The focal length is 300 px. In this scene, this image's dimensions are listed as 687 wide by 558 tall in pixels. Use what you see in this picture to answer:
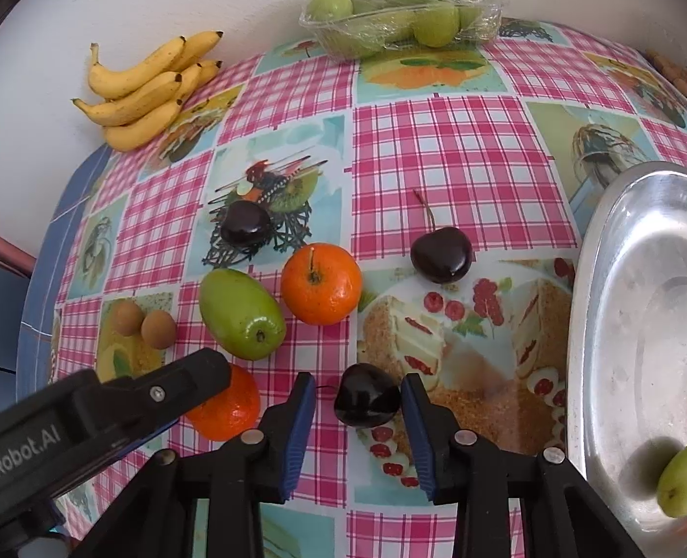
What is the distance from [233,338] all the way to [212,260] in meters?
0.082

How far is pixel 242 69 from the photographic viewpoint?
0.984ft

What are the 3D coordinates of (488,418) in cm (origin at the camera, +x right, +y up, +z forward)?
(6.3, -6.0, 11.0)

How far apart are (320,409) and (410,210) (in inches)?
4.44

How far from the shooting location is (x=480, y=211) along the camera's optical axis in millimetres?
145

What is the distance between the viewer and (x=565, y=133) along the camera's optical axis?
144mm

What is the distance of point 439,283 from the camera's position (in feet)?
0.418

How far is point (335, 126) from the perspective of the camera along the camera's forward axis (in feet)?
0.645

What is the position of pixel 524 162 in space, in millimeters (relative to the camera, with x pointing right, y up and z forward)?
(106, 72, 146)

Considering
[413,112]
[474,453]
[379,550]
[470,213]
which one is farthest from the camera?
[413,112]

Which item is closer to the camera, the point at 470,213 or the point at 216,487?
the point at 216,487

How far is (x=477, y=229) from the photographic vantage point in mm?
142

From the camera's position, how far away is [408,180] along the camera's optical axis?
0.164m

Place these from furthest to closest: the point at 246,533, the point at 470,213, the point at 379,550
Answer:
the point at 470,213 → the point at 379,550 → the point at 246,533

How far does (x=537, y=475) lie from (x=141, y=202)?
348 millimetres

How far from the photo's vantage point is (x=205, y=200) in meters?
0.212

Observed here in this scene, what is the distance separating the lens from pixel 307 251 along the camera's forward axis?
132mm

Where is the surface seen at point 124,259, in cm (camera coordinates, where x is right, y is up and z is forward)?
(-20.8, 2.3, 23.0)

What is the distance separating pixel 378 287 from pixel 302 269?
4.0 centimetres

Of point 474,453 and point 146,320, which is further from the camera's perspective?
point 146,320

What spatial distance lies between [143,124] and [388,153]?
12.83 inches

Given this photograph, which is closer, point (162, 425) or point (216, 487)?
point (216, 487)

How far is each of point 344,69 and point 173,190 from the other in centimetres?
18.9
